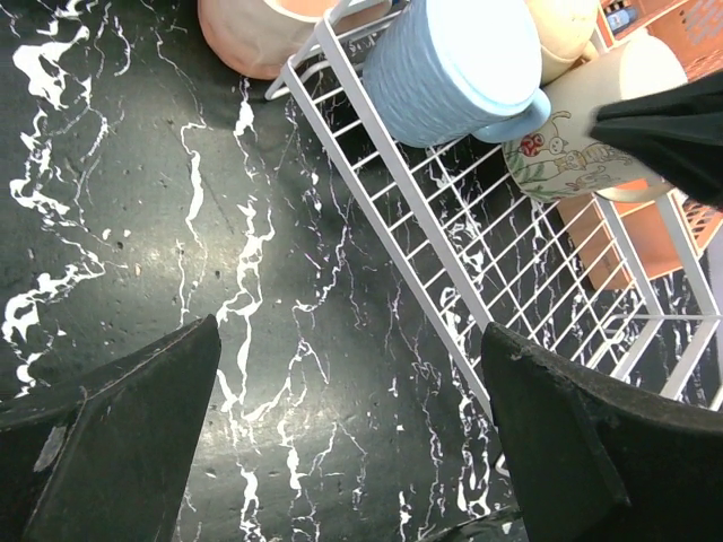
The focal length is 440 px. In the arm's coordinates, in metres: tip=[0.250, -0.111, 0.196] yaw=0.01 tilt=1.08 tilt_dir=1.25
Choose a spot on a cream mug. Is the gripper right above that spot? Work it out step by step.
Cream mug: pixel (556, 163)
Where the gripper would land: (215, 327)
Offset right in the image ≈ 0.241 m
Offset up in the image ≈ 0.133 m
Image right, in the arm's axes = (cos(yaw), sin(yaw)) = (cos(0.01), sin(0.01)) = (1.000, 0.010)
Image up, in the arm's axes = (-sin(yaw), cos(yaw)) = (-0.010, 1.000)
Move = offset right × image right + offset up × image up = 0.241 × (1.000, 0.010) + 0.133 × (-0.010, 1.000) = (0.240, 0.135) m
Target = tip + move = (0.250, -0.111) + (0.240, 0.135) = (0.490, 0.024) m
Length of the move = √(0.240² + 0.135²) = 0.275 m
Lined up (within 0.02 m)? 0.275 ≥ 0.02, so no
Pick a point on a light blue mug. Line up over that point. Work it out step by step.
Light blue mug: pixel (453, 72)
Where the gripper would land: (215, 327)
Offset right in the image ≈ 0.100 m
Offset up in the image ≈ 0.150 m
Image right, in the arm's axes = (cos(yaw), sin(yaw)) = (cos(0.01), sin(0.01)) = (1.000, 0.010)
Image up, in the arm's axes = (-sin(yaw), cos(yaw)) = (-0.010, 1.000)
Move = offset right × image right + offset up × image up = 0.100 × (1.000, 0.010) + 0.150 × (-0.010, 1.000) = (0.099, 0.151) m
Target = tip + move = (0.250, -0.111) + (0.099, 0.151) = (0.349, 0.040) m
Length of the move = √(0.099² + 0.151²) = 0.181 m
Lined up before the move (within 0.02 m)? 0.181 ≥ 0.02, so no
